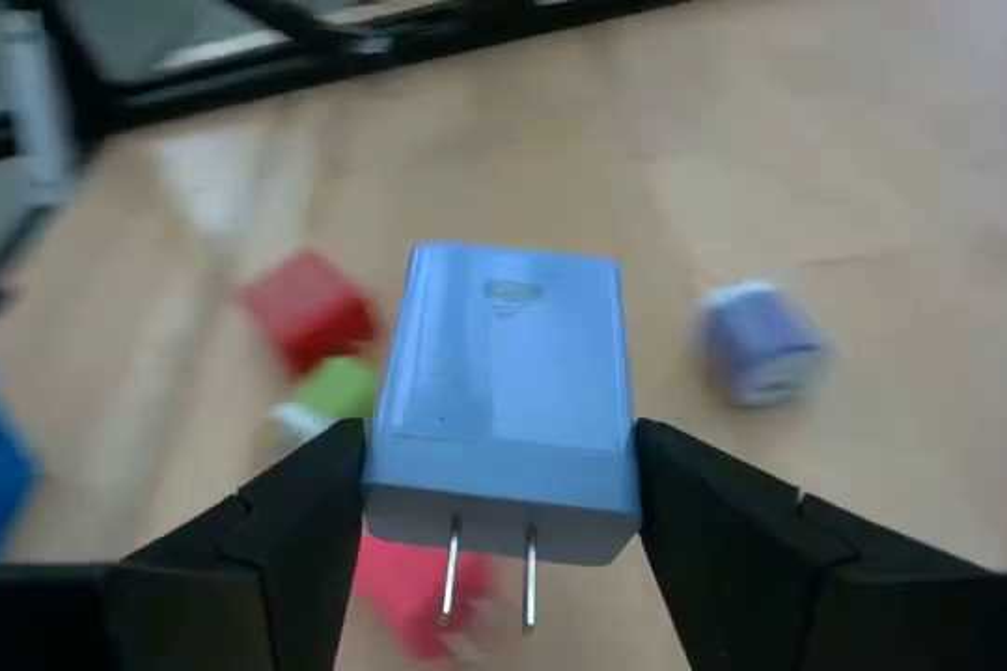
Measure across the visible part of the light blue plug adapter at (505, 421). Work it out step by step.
Real size: about 5.8 cm
Edges: (499, 555), (513, 249)
Size in the image = sqrt((513 - 499)^2 + (555 - 249)^2) = 306 px
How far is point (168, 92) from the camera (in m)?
0.529
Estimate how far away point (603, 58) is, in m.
0.428
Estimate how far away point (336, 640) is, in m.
0.086
